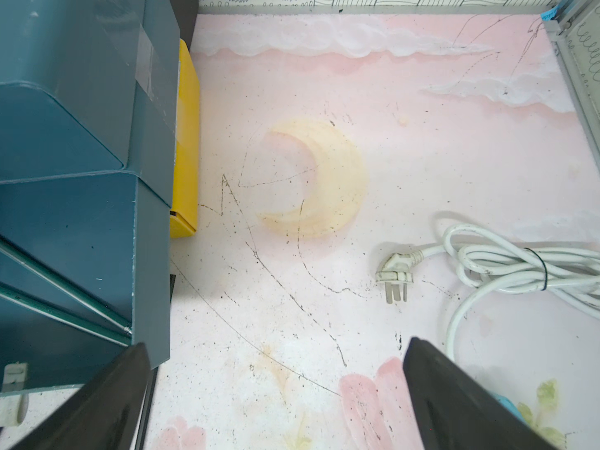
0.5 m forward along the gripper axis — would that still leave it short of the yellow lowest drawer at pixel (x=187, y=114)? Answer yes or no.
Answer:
No
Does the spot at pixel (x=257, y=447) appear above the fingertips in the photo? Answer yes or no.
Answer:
No
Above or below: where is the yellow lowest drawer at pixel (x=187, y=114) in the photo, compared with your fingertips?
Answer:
Above
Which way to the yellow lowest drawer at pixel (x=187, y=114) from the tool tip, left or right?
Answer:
Left
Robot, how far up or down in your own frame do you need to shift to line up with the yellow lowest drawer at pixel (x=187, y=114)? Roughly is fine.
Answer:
Up: 0.03 m
